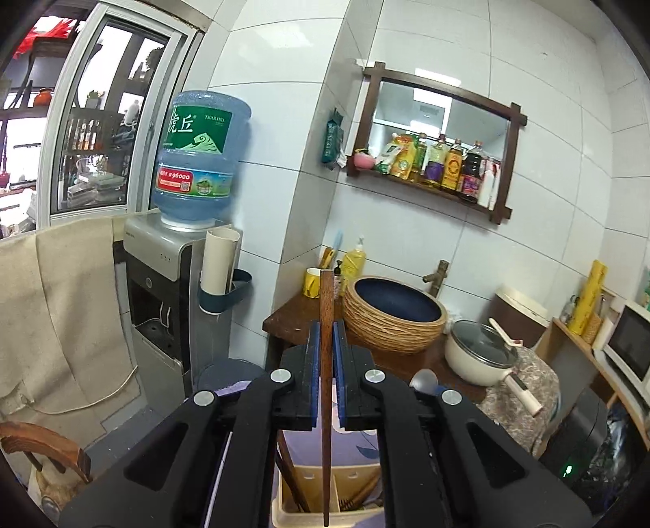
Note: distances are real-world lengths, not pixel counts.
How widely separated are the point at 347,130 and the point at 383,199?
0.340 meters

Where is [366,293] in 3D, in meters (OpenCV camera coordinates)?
(0.163, 0.122, 0.964)

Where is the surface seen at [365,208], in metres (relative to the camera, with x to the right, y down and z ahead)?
(0.178, -0.236, 1.071)

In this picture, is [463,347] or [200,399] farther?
[463,347]

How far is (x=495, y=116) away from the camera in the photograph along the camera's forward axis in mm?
791

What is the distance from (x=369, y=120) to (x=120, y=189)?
3.360 ft

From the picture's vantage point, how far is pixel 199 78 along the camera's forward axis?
26.67 inches

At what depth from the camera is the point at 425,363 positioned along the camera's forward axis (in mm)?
738

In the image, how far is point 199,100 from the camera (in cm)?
49.4

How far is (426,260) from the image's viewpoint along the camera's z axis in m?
1.037

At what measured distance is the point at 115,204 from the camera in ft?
2.006

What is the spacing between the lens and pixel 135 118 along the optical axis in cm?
58.3

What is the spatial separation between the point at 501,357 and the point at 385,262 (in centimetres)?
64.6

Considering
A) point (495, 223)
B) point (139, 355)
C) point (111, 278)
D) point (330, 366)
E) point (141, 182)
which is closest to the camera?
point (330, 366)

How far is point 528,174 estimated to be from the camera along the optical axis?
0.797 m

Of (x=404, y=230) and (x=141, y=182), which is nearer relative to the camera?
(x=141, y=182)

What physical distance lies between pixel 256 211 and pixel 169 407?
2.961ft
